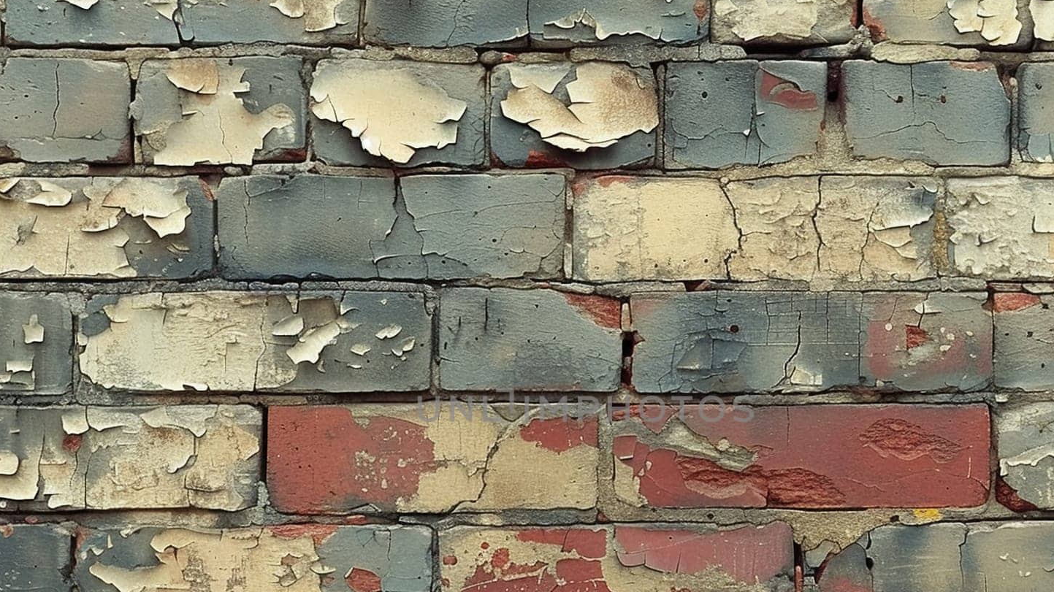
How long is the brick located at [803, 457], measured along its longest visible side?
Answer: 0.213 meters
